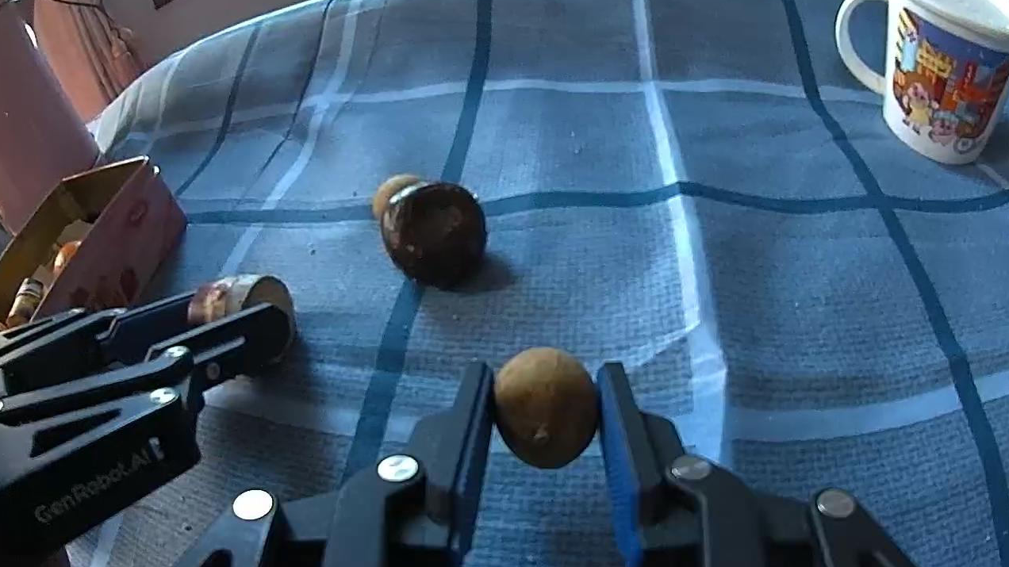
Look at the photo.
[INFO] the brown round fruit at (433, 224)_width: 4.2 cm
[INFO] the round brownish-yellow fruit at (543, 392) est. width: 2.4 cm
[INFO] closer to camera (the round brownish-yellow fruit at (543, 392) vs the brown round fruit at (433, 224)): the round brownish-yellow fruit
